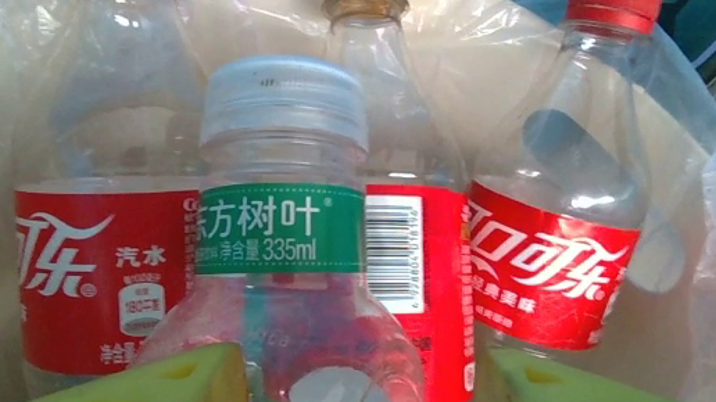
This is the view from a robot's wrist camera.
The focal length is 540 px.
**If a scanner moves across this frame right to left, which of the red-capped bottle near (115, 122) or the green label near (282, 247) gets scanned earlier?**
the green label

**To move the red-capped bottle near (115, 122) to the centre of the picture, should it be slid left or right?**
right

